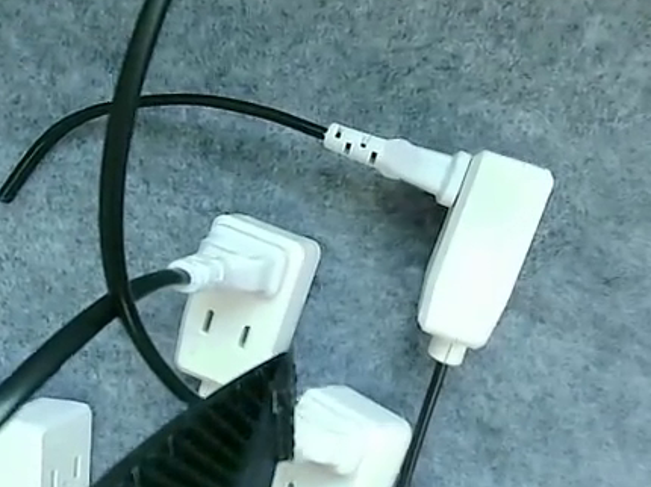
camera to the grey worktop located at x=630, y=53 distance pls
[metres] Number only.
0.185
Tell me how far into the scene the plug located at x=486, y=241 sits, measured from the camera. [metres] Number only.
0.167
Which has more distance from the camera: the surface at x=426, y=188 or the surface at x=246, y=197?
surface at x=246, y=197
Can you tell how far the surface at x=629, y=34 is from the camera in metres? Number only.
0.185
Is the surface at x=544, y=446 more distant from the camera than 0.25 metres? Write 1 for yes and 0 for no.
0
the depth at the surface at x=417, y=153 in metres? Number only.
0.174
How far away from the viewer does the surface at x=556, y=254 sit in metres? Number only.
0.189
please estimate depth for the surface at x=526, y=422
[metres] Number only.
0.191
